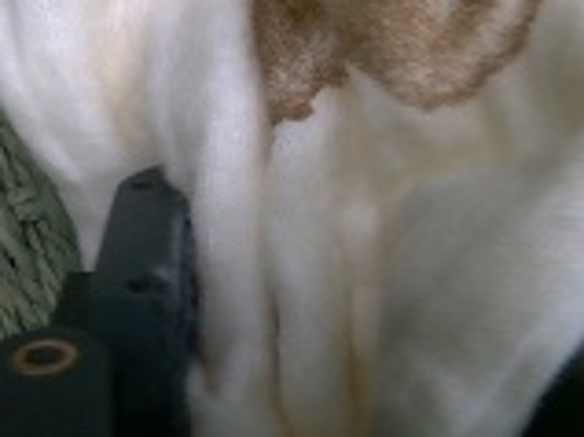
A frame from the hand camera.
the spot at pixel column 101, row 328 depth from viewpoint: 7.7 cm
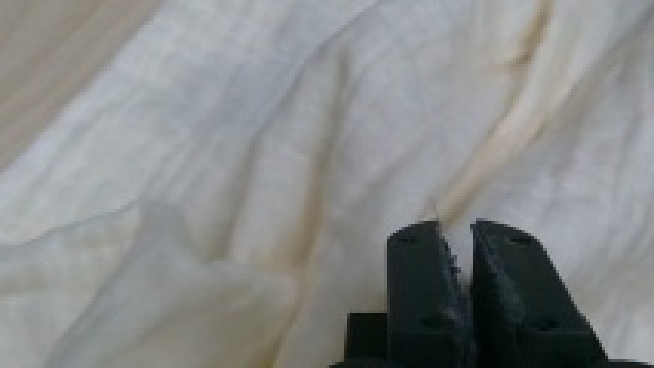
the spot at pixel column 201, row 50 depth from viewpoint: 21.1 cm
